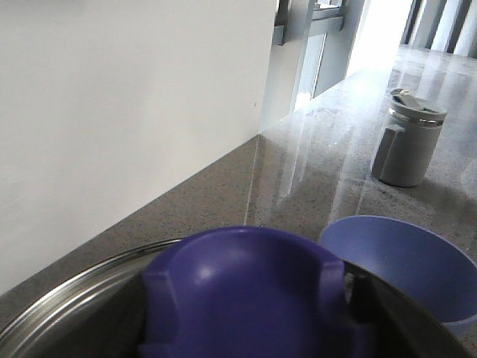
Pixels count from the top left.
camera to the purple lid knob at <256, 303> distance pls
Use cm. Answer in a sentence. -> In camera coordinates, the purple lid knob at <256, 303> has a depth of 10.7 centimeters.
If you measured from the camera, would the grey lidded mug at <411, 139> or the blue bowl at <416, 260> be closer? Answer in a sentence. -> Of the two, the grey lidded mug at <411, 139> and the blue bowl at <416, 260>, the one nearest the camera is the blue bowl.
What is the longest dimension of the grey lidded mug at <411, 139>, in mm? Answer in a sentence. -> The object referred to as the grey lidded mug at <411, 139> is roughly 150 millimeters long.
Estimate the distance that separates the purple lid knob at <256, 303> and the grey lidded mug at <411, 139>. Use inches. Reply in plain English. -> Straight-line distance, the purple lid knob at <256, 303> to the grey lidded mug at <411, 139>: 22.9 inches.
